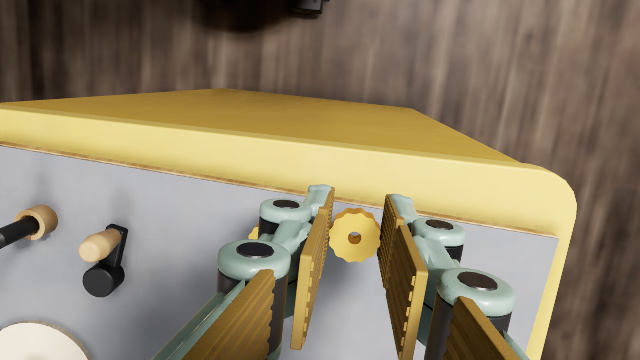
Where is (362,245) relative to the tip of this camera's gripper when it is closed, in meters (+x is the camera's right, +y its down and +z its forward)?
(0.004, 0.007, 0.016)

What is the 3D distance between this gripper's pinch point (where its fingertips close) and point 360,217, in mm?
15

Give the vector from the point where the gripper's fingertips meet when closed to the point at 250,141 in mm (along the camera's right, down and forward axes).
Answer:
(-65, -52, 106)

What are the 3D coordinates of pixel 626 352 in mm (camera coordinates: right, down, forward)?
(827, 466, 1174)

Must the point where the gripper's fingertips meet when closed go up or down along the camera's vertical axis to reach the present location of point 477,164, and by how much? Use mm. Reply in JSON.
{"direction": "up", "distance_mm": 36}

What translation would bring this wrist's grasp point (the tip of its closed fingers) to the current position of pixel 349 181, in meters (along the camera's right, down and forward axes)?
(0.004, -0.025, 0.107)

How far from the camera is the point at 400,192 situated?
0.304 meters

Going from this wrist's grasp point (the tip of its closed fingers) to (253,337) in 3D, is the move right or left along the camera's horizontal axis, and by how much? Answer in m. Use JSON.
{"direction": "left", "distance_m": 0.033}

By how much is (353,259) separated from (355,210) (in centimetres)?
2.4

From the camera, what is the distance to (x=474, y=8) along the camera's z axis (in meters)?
1.010

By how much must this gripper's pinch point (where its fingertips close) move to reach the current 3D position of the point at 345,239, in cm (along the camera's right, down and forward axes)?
(-0.4, 0.4, 1.6)

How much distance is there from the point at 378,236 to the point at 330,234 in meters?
0.023

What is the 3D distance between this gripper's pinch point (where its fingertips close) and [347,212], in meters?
0.018

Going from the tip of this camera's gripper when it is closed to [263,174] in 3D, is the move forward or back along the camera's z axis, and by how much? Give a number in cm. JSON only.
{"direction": "forward", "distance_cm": 11.1}

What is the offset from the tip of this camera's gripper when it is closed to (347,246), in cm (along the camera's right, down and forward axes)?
(-0.3, 0.7, 1.6)

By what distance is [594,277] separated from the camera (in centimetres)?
113.4

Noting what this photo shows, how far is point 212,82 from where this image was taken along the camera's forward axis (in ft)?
3.589

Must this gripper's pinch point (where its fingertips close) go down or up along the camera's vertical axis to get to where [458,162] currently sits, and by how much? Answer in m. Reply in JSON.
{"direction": "up", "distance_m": 0.038}

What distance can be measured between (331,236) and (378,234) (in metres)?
0.023

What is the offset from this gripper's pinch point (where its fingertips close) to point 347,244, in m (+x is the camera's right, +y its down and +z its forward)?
(-0.003, 0.006, 0.016)
